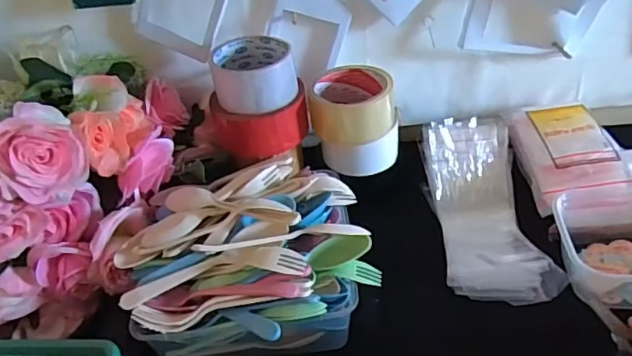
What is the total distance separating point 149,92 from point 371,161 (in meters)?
0.260

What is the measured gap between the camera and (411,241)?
1.824 feet

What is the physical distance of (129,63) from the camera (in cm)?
57.3

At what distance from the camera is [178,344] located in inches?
18.98

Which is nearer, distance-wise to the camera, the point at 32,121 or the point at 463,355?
the point at 32,121

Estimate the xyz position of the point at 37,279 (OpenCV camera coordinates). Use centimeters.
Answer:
(-26.5, 9.7, 50.3)

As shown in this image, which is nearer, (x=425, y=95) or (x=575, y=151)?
(x=575, y=151)

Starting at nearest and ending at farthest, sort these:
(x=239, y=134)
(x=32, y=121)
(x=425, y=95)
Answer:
(x=32, y=121) → (x=239, y=134) → (x=425, y=95)

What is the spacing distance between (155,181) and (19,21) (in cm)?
27.1

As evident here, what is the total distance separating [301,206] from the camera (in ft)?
1.674

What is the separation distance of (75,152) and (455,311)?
0.388 metres

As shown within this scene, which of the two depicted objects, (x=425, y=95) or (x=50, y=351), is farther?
(x=425, y=95)

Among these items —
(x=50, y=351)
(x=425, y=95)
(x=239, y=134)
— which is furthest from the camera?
(x=425, y=95)

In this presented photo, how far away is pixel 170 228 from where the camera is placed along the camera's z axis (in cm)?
49.5

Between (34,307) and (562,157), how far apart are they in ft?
1.841

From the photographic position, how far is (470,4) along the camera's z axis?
593mm

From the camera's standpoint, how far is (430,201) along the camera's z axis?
0.621 m

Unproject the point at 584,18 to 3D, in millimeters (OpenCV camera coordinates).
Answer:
(305, -181, 598)

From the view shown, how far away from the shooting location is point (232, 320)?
449 millimetres

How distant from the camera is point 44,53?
0.572 metres

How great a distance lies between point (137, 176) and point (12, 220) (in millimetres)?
118

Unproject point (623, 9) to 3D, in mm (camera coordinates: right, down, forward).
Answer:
(353, -193, 605)

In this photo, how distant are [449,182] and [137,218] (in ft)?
1.119
